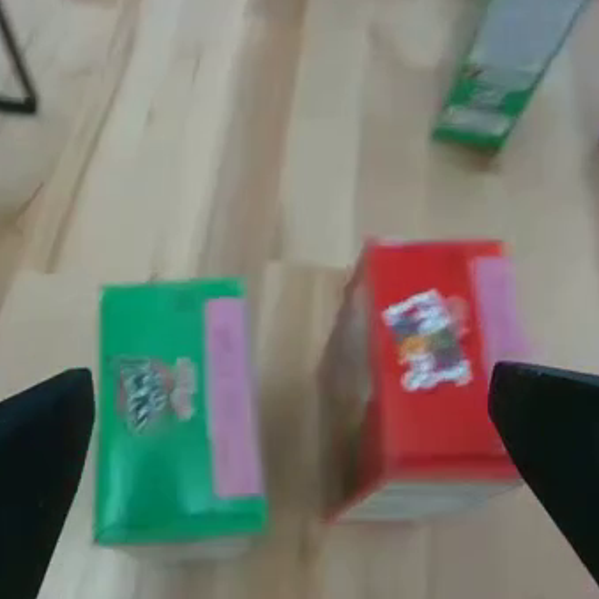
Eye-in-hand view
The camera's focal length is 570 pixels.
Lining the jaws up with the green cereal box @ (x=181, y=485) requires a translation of 1.0 inches left and 1.5 inches down.
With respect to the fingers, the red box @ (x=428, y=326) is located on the right.
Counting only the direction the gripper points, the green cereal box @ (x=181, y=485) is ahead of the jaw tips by 0.9 inches.
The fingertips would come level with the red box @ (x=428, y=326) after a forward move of 2.1 inches.
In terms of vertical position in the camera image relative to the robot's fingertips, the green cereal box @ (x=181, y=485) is further down.
